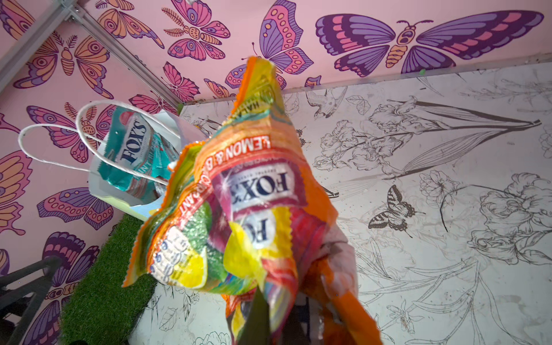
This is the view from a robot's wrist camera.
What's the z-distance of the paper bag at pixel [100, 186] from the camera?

I'd estimate 30.8 centimeters.

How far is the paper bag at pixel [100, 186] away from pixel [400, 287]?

About 50.0 centimeters.

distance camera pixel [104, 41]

Estimated at 60.8 centimeters.

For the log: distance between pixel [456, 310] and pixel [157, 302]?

I'd say 59.7 centimeters.

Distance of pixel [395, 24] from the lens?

Close to 39.6 centimeters.

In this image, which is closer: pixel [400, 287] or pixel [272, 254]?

It looks like pixel [272, 254] is nearer.

